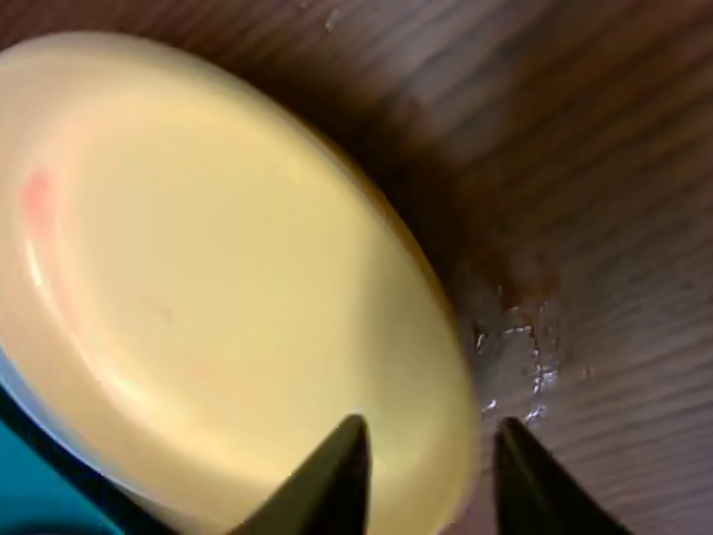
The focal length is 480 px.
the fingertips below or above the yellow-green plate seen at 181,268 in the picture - below
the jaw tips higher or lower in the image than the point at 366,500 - higher
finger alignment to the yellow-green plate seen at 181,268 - 8.3 centimeters left, 0.4 centimeters up
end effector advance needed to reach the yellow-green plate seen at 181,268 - 7.3 centimeters
